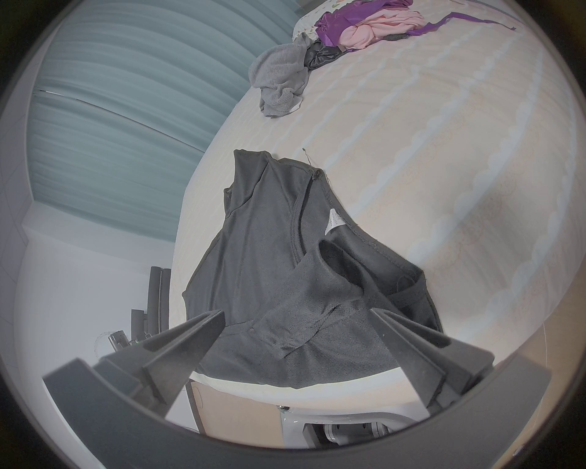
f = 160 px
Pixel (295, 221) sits 203 millimetres from the camera.
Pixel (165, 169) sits 1339 millimetres from the camera.
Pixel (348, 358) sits 115 millimetres from the camera.
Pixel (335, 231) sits 162 millimetres from the camera.
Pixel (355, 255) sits 144 millimetres from the camera.
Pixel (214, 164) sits 663 millimetres from the camera.
